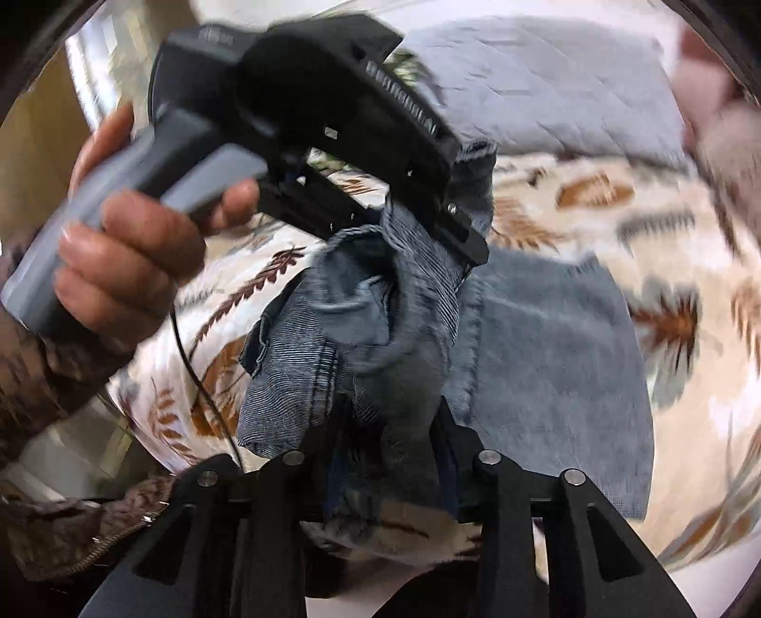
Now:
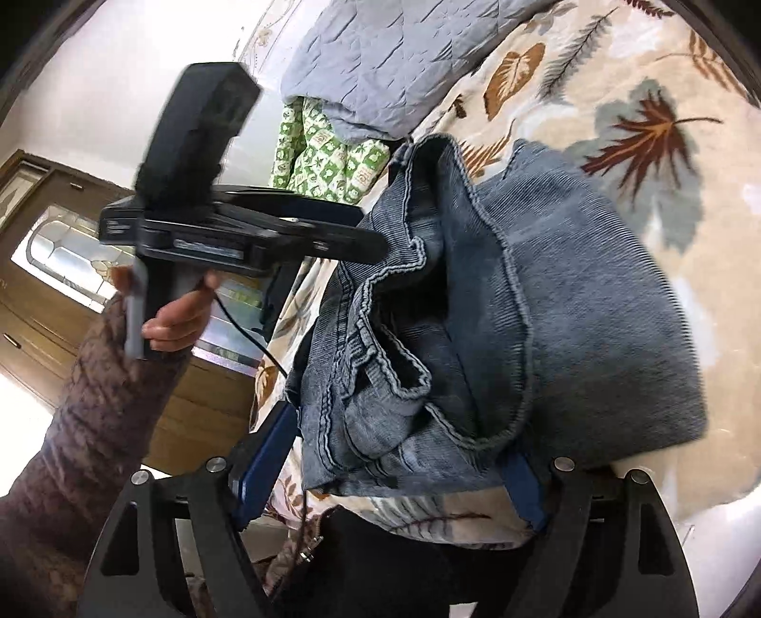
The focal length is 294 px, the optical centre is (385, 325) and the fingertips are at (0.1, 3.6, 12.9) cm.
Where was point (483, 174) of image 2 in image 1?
[538, 248]
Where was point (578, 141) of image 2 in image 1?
[629, 290]
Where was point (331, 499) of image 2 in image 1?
[220, 441]
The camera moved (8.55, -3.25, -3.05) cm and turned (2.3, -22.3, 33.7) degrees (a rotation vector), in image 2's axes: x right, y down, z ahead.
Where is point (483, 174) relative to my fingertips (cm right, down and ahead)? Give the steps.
Same point in image 1: (538, 248)
Lens distortion: noticeable, but triangulation still works here
With the camera's turn undone = (538, 248) rotated by (-2.3, 22.3, -33.7) degrees = (619, 109)
Shift in x = 619 − 483 = 136 px
Pixels from centre = 619 − 385 = 234 px
Depth = (focal length × move right − pixels from centre × move ahead) / shift = (294 × 8.55 − 234 × (-3.05)) / 136 = (2513.7 − (-713.7)) / 136 = 3227.4 / 136 = 23.7 cm
Right of the camera ≈ 9.1 cm
Down from the camera ≈ -14.1 cm
Offset = (right, down, depth) − fingertips = (9.1, -14.1, 23.7) − (0.1, 3.6, 12.9) = (9.0, -17.7, 10.8) cm
Is that point where the fingertips would close? no
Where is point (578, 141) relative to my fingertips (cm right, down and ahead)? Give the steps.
Same point in image 1: (629, 290)
Lens distortion: too large to triangulate
Depth by eye ≈ 14.2 cm
Right of the camera ≈ 13.5 cm
Down from the camera ≈ -12.9 cm
Offset = (right, down, depth) − fingertips = (13.5, -12.9, 14.2) − (0.1, 3.6, 12.9) = (13.4, -16.5, 1.3) cm
Is that point where the fingertips would close? no
